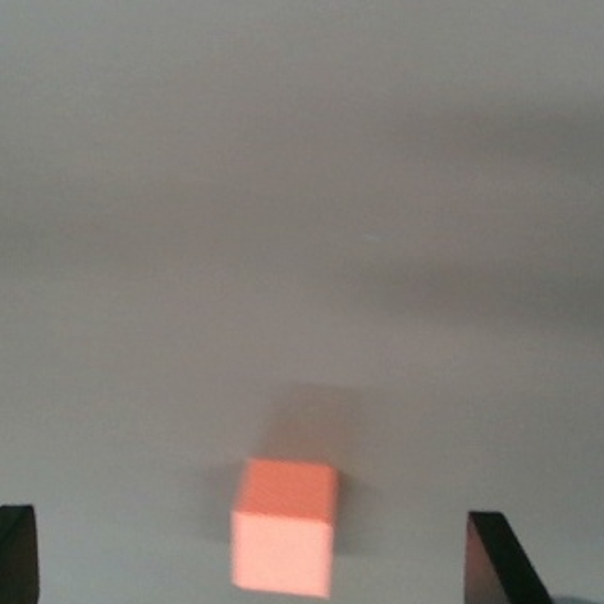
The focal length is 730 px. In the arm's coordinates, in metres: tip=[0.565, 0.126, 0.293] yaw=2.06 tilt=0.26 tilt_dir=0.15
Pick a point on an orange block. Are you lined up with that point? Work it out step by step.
Orange block: at (283, 518)
Spot straight below the gripper: (326, 183)
Error right in the image ≈ -0.025 m
Error up in the image ≈ -0.212 m
Image right, in the arm's axes = (cos(yaw), sin(yaw)) = (cos(2.06), sin(2.06)) = (-0.470, 0.883)
Image up, in the arm's axes = (-sin(yaw), cos(yaw)) = (-0.883, -0.470)
Move = error right × image right + error up × image up = -0.025 × (-0.470, 0.883) + (-0.212) × (-0.883, -0.470) = (0.199, 0.078) m
Target = tip + move = (0.565, 0.126) + (0.199, 0.078) = (0.764, 0.204) m
Distance to move = √(0.199² + 0.078²) = 0.214 m
Lined up (within 0.02 m)? 0.214 ≥ 0.02, so no
